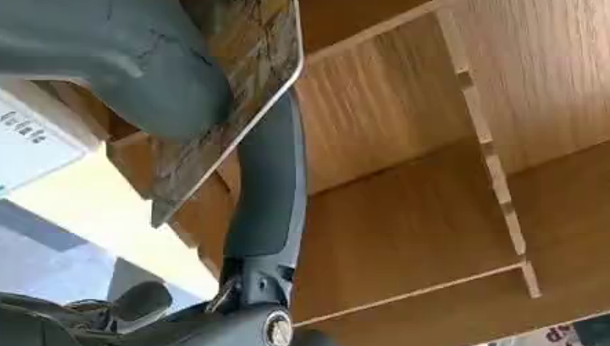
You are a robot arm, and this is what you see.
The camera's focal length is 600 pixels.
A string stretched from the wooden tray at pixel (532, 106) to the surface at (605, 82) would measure 2.6 cm.
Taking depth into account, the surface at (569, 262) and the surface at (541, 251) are 1.0 cm apart.
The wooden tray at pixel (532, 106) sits 24.2 cm from the camera.
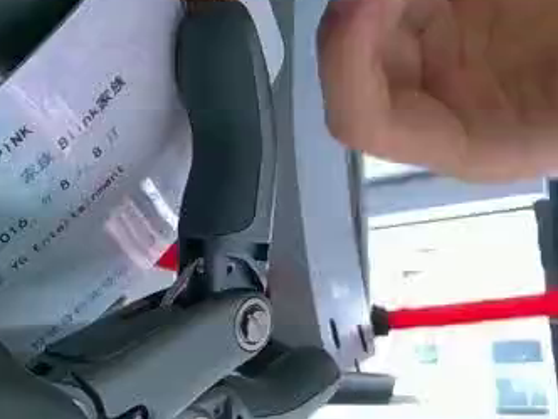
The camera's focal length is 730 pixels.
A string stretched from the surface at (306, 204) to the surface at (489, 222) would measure 199.5 cm.
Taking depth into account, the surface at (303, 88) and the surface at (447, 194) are 177.6 cm apart.
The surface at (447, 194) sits 285.5 cm from the camera.
